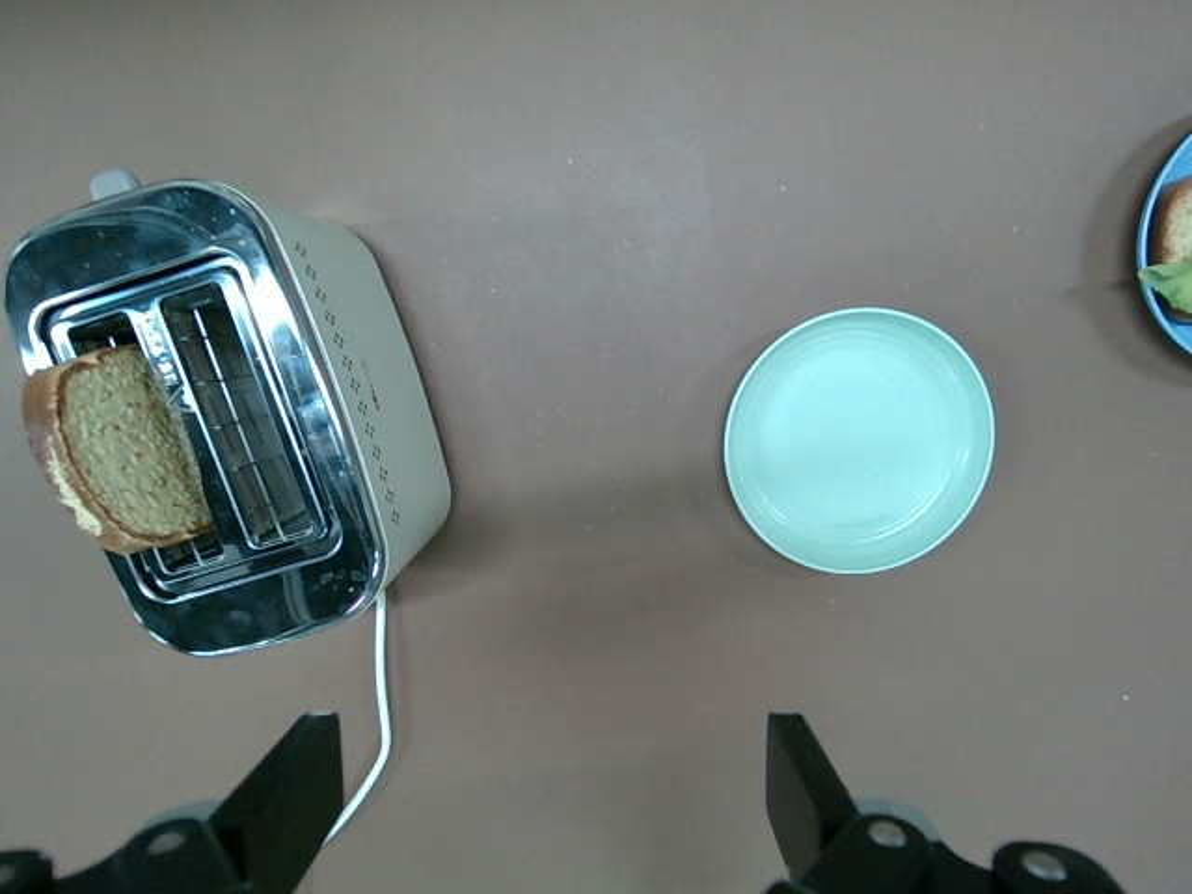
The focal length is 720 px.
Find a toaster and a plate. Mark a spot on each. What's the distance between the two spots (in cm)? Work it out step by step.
Toaster: pixel (257, 311), depth ≈ 36.8 cm
Plate: pixel (859, 433), depth ≈ 54.9 cm
Offset across the image ≈ 37.7 cm
Depth offset = 54.9 - 36.8 = 18.1 cm
Total distance = √(offset across the image² + depth offset²) = √(37.7² + 18.1²) = 41.8 cm
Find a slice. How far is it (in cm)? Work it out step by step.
Location: (114, 455)
Opposite edges: (70, 361), (156, 547)
Apparent span = √((156 - 70)² + (547 - 361)²) = 205 px
Real span ≈ 10.0 cm
Depth = focal length · real span / apparent span = 720 · 10.0 / 205 = 35.1 cm
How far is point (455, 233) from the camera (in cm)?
53.6
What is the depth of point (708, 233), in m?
0.532
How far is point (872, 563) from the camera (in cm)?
55.5
